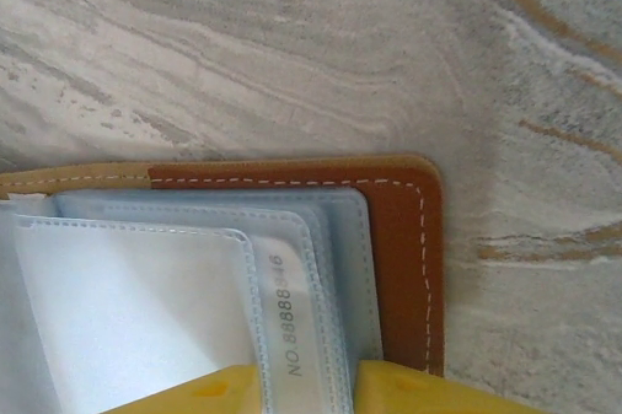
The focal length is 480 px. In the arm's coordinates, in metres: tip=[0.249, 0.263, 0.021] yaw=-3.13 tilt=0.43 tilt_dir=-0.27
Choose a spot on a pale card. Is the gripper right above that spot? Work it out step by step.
Pale card: at (287, 333)
Going straight down, the gripper lands at: (311, 384)
Error right in the image ≈ -0.003 m
Error up in the image ≈ 0.014 m
Image right, in the arm's axes = (cos(yaw), sin(yaw)) = (cos(-3.13), sin(-3.13)) = (-1.000, -0.012)
Image up, in the arm's axes = (-sin(yaw), cos(yaw)) = (0.012, -1.000)
Move = error right × image right + error up × image up = -0.003 × (-1.000, -0.012) + 0.014 × (0.012, -1.000) = (0.003, -0.014) m
New position = tip + move = (0.249, 0.263) + (0.003, -0.014) = (0.252, 0.249) m
Length of the move = √(0.003² + (-0.014)²) = 0.014 m
Lined up (within 0.02 m)? 0.014 < 0.02, so yes
